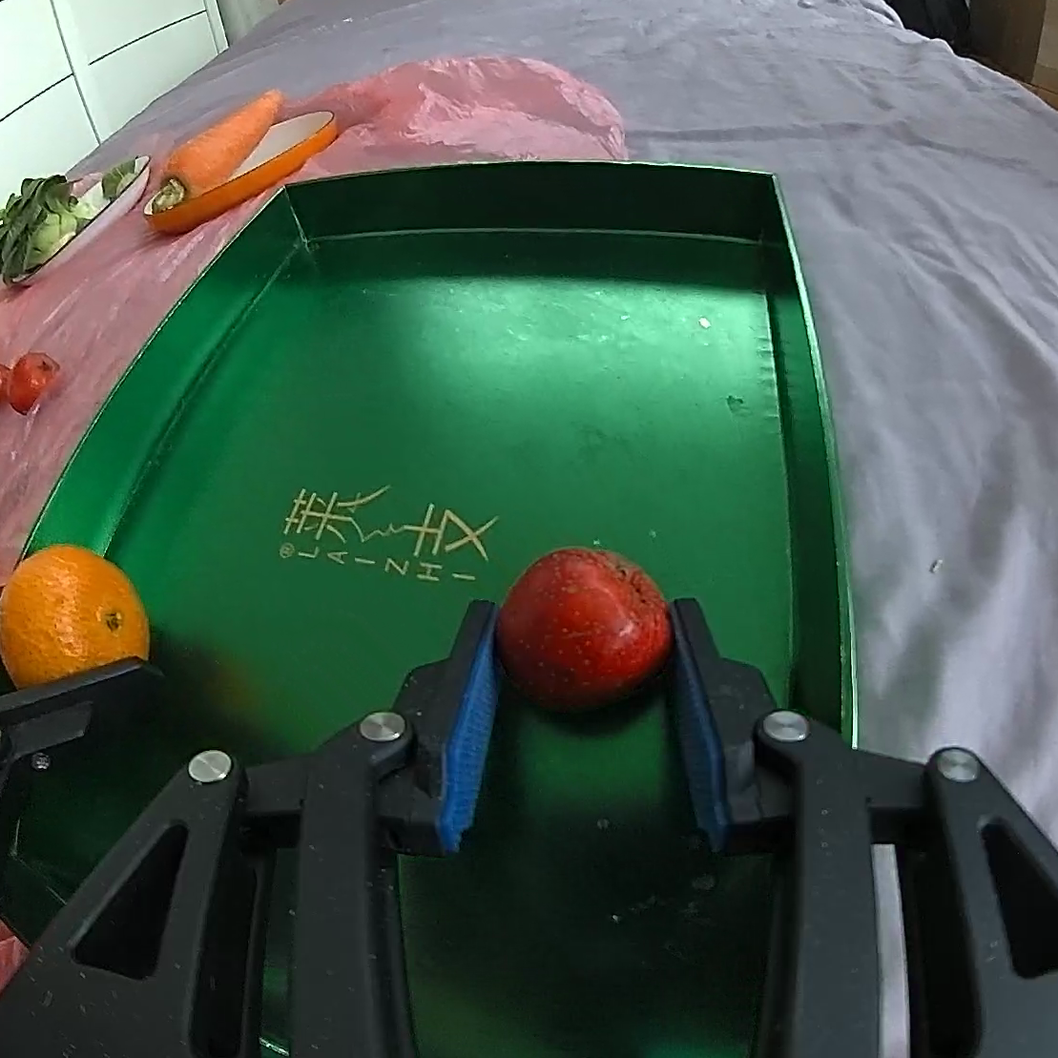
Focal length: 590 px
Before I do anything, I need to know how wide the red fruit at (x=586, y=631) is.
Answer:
1.3 in.
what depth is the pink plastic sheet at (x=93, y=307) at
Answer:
10.2 in.
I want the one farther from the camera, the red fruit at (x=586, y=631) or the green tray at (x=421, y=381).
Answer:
The green tray.
